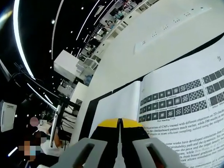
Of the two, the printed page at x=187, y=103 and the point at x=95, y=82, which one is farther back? the point at x=95, y=82
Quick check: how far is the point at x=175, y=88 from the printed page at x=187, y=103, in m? 0.026 m
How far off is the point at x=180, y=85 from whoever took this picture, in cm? 7.4 cm
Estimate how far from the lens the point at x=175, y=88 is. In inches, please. 3.1 in
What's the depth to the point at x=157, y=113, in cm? 8.6 cm
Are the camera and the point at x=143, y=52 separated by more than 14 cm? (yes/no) yes
